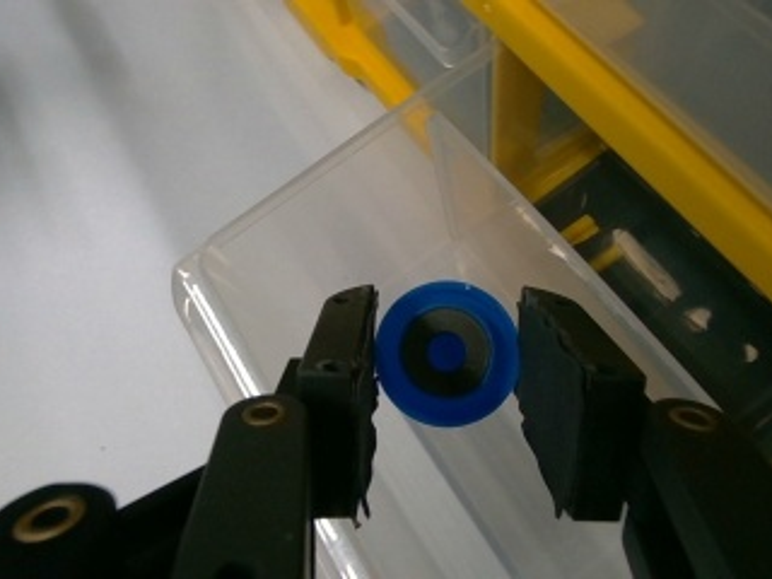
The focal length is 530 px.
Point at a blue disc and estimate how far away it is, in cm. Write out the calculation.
Position in the image: (447, 358)
Opposite edges: (447, 281), (447, 425)
Size in pixels = 425 - 281 = 144 px
Physical size ≈ 2.6 cm
Depth = focal length × physical size / size in pixels = 530 × 2.6 / 144 = 9.6 cm
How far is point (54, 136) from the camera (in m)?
0.295
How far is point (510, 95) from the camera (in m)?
0.147
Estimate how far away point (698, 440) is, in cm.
6.2
